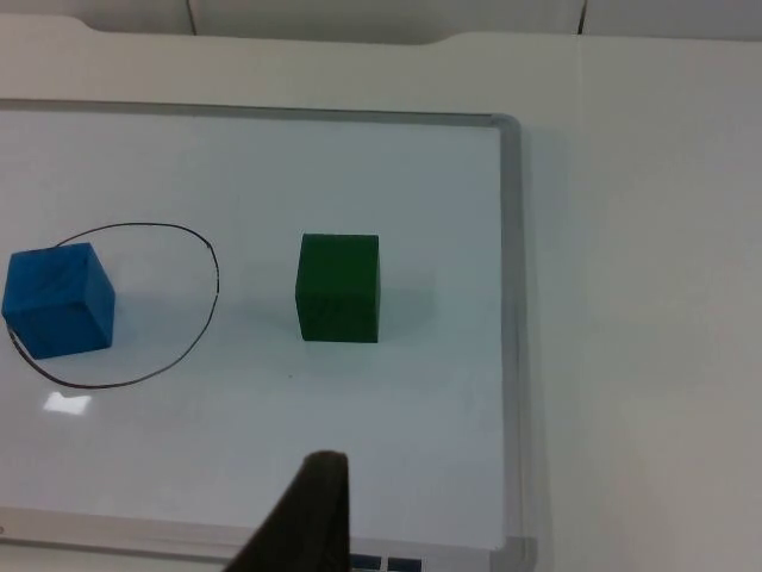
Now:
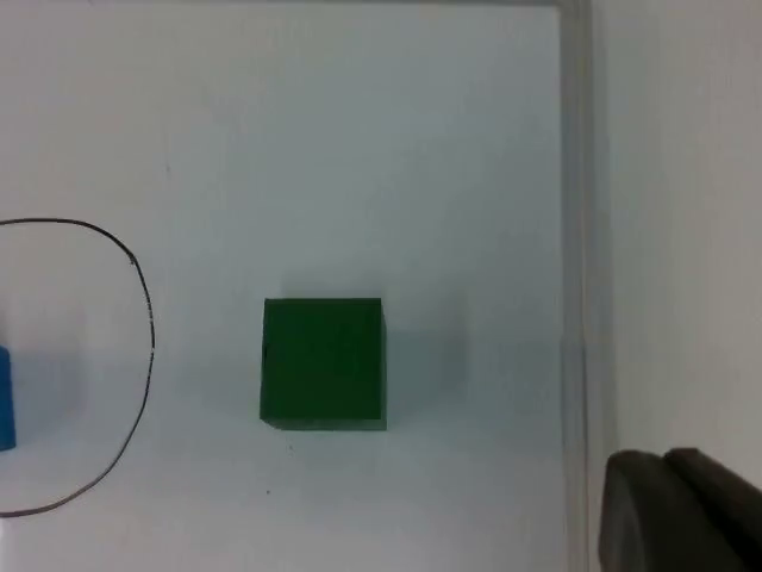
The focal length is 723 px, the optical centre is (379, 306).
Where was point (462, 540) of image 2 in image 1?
[428, 406]
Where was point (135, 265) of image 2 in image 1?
[210, 248]
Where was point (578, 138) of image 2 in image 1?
[512, 194]
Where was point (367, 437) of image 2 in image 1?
[363, 347]
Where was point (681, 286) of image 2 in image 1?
[582, 272]
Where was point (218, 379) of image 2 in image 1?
[260, 312]
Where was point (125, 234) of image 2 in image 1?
[205, 233]
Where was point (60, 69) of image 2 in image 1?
[171, 150]
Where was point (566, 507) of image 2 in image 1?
[502, 389]
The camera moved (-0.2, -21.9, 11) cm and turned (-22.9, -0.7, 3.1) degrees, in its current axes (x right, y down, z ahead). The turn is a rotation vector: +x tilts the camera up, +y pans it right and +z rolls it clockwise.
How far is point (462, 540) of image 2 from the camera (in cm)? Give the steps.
In image 1: (428, 406)
Lens distortion: small
Corrected for the turn = (428, 406) rotated by (22.9, 0.7, -3.1) degrees = (436, 109)
Disparity in y = 109 - 540 = -431 px
Pixels from centre = 109 - 306 = -197 px
Depth = (focal length * move down - pixels from centre * move ahead) / disparity = (723 * (-21.9) - (-197) * 11) / (-431) = (-15833.7 - (-2167)) / (-431) = -13666.7 / (-431) = 31.7 cm
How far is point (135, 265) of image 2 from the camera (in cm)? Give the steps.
In image 1: (210, 248)
Lens distortion: small
Corrected for the turn = (210, 248) rotated by (22.9, 0.7, -3.1) degrees = (188, -58)
Disparity in y = -58 - 265 = -323 px
Pixels from centre = -58 - 306 = -364 px
Depth = (focal length * move down - pixels from centre * move ahead) / disparity = (723 * (-21.9) - (-364) * 11) / (-323) = (-15833.7 - (-4004)) / (-323) = -11829.7 / (-323) = 36.6 cm
